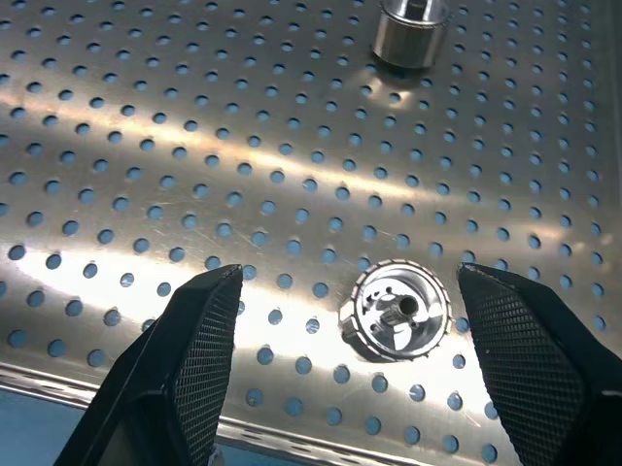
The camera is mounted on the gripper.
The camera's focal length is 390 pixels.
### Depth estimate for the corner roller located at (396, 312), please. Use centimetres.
around 18.3 centimetres

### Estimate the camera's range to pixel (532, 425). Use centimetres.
around 7.1 centimetres

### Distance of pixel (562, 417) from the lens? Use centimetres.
around 6.4 centimetres

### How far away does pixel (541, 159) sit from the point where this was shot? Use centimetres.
around 25.0 centimetres

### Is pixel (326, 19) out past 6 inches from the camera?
yes

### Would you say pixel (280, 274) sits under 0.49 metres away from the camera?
yes

